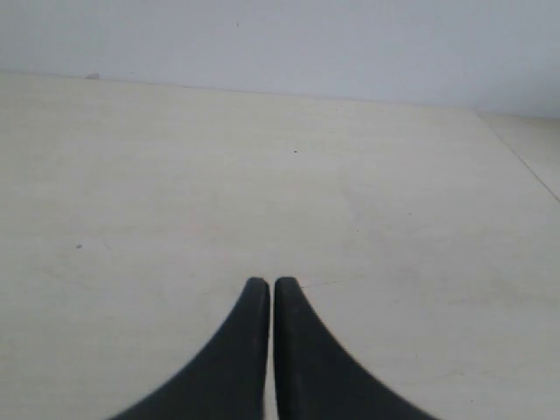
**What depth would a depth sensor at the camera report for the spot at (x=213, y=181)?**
About 18.2 in from the camera.

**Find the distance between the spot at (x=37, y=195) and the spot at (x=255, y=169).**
Roughly 8.6 in.

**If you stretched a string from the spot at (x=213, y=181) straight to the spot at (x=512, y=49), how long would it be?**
19.3 in or so.

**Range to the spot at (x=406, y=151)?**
Looks like 22.2 in.

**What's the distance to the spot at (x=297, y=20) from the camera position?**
Estimated at 23.7 in.

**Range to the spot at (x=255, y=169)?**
Around 19.3 in.

